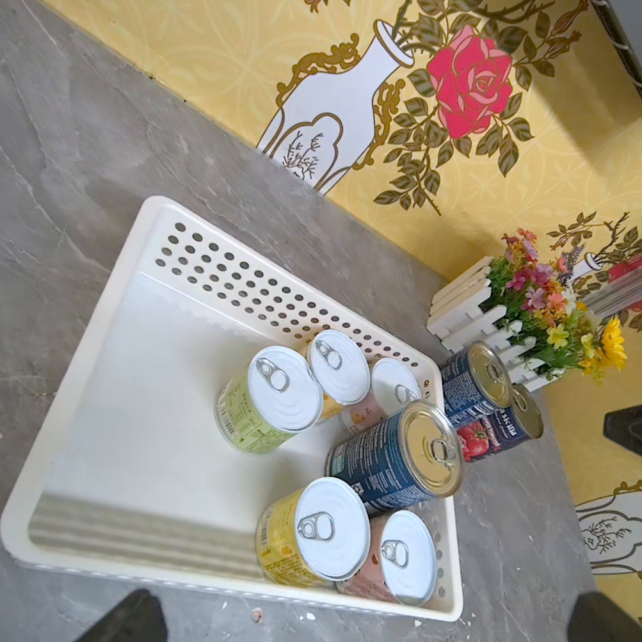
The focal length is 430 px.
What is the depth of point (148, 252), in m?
0.37
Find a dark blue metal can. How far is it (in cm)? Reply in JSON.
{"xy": [401, 462], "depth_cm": 36.7}
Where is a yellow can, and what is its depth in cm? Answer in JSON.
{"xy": [312, 534], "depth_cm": 33.3}
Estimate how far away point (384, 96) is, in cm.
56.6
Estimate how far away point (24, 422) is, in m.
0.29
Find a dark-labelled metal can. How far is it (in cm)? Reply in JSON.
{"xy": [495, 433], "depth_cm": 56.3}
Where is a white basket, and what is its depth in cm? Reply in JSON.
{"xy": [136, 500], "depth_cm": 31.6}
